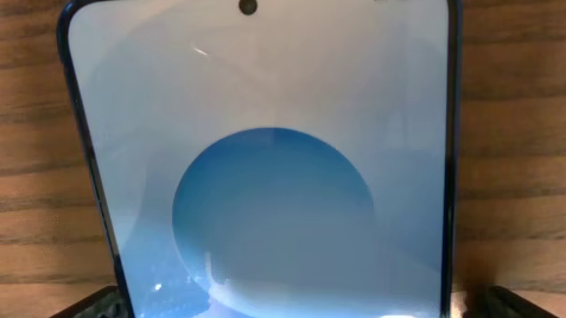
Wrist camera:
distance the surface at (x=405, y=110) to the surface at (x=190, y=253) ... 2 inches
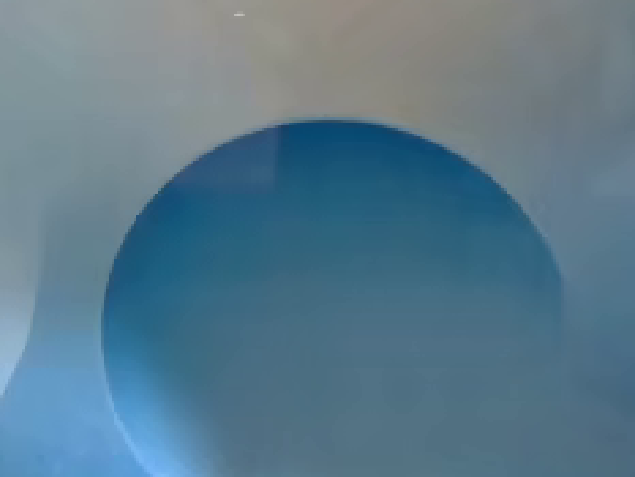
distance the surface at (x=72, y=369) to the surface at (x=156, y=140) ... 1 inch
